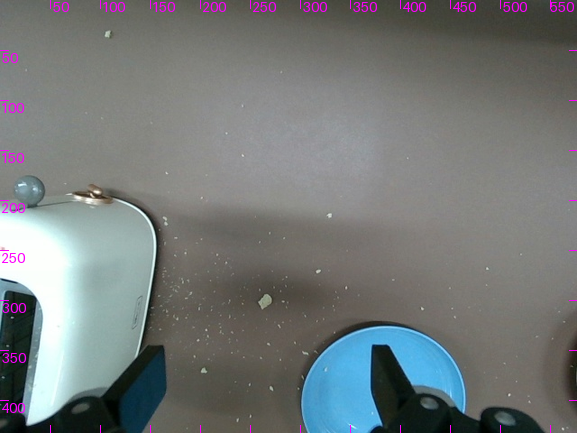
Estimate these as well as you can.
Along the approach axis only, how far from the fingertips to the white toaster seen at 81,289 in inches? 4.5 in
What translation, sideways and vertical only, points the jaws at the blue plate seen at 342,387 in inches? 2.9 in to the right, then 6.8 in down
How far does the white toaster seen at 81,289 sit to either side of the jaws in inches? 6.2 in to the left
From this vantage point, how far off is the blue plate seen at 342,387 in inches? 17.2 in
